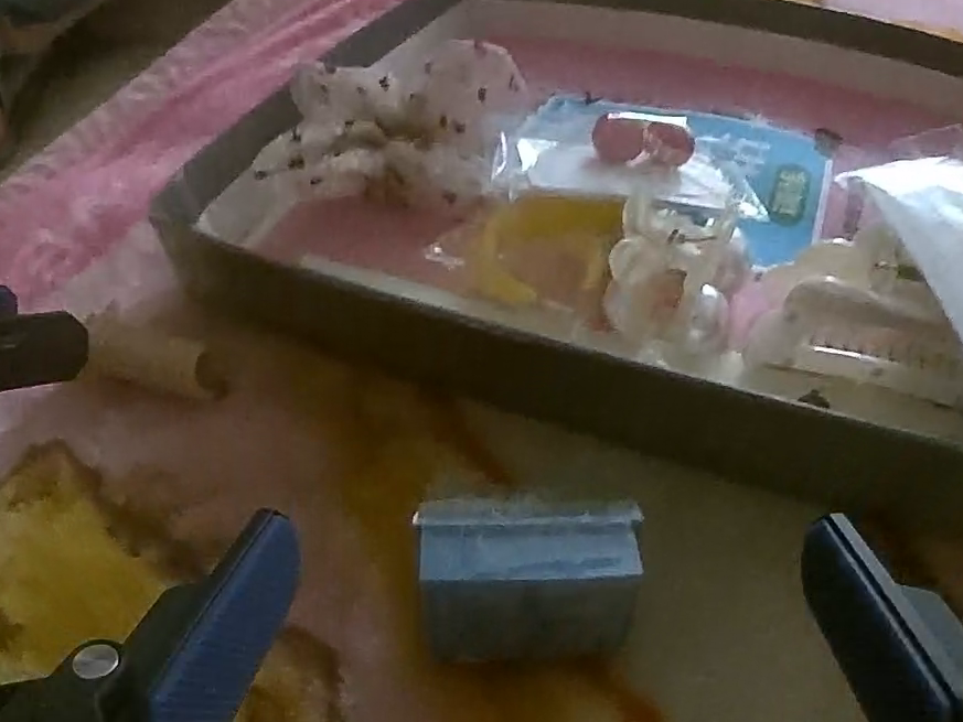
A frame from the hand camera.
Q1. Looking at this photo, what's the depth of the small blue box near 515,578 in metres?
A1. 0.115 metres from the camera.

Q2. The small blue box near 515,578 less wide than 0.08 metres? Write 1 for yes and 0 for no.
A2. 1

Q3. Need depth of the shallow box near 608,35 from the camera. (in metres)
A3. That's 0.316 metres.

